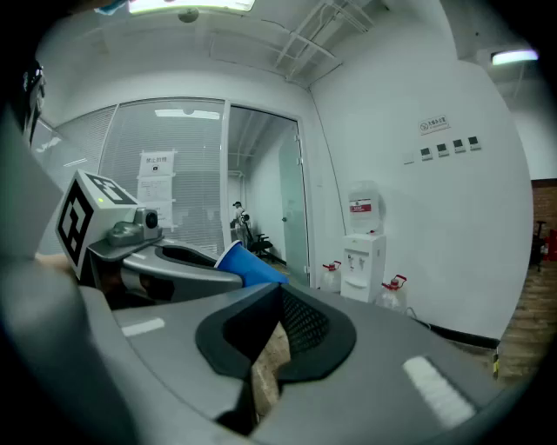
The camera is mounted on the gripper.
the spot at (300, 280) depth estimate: 175 cm.
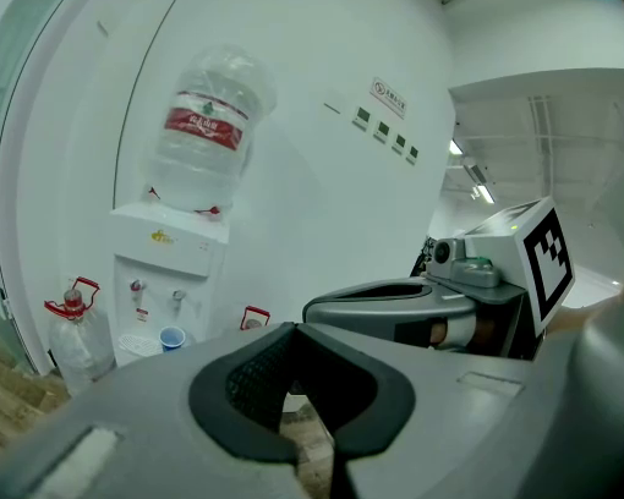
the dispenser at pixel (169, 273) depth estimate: 39 cm.
